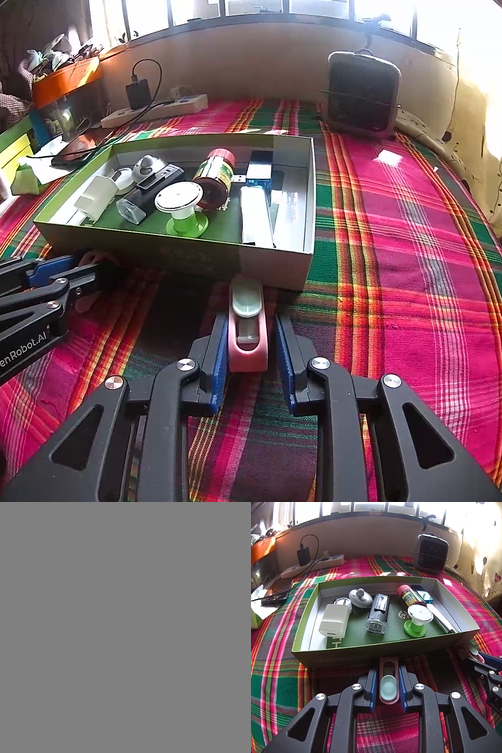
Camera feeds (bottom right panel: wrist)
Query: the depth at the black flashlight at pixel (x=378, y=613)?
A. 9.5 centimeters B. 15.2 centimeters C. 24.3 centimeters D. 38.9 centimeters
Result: B
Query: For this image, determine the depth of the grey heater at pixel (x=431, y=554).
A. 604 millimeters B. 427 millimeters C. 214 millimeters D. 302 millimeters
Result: D
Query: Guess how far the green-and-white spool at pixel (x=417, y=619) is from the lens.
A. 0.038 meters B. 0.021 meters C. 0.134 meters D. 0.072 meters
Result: C
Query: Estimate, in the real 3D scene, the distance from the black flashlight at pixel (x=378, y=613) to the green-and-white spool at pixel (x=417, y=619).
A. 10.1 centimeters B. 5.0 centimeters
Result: B
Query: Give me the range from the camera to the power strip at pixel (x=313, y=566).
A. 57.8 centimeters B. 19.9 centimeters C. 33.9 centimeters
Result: C
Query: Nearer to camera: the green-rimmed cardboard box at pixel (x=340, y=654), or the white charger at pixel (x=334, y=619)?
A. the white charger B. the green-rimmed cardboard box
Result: B
